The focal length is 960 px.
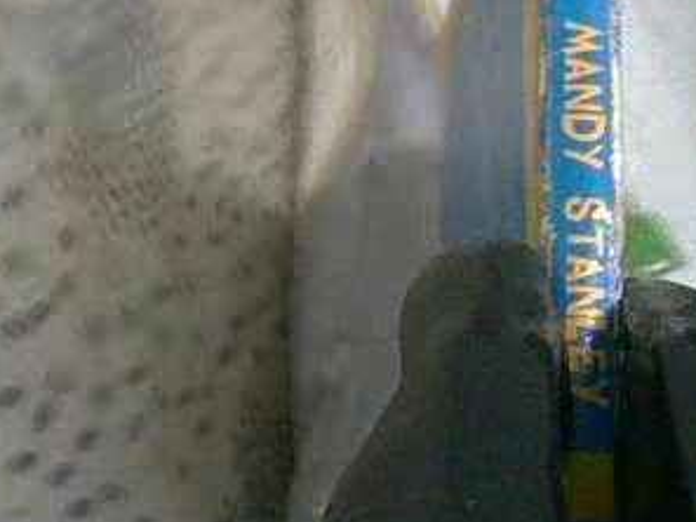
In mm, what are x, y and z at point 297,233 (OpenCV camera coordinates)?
(-18, -10, 366)

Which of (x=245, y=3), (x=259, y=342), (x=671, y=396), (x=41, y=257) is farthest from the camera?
(x=245, y=3)

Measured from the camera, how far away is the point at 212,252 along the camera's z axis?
0.311 metres

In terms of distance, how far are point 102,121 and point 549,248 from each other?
0.205m

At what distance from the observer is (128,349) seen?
0.858 feet

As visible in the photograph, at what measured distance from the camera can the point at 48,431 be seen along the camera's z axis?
0.760ft

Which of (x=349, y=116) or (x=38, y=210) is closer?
(x=38, y=210)

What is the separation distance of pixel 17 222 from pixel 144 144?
6.3 cm

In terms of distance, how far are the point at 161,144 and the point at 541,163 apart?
0.218 m

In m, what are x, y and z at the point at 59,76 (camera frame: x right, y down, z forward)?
(-0.073, -0.048, 0.263)

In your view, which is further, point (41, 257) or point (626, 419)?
point (41, 257)

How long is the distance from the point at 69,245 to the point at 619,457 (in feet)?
0.623

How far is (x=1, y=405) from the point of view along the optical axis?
0.221m

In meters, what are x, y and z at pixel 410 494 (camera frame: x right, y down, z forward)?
(0.004, 0.015, 0.061)

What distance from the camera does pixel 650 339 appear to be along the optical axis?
0.075 meters

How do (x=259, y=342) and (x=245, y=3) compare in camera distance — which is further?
(x=245, y=3)

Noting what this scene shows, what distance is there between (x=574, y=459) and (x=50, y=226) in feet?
0.607

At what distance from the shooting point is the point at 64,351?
240 mm

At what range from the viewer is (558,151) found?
0.092 m

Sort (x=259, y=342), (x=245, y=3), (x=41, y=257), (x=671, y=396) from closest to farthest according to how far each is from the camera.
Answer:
(x=671, y=396)
(x=41, y=257)
(x=259, y=342)
(x=245, y=3)

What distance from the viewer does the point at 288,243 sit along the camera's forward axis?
1.183 ft

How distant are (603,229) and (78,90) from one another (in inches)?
8.18

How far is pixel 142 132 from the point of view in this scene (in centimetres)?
29.0
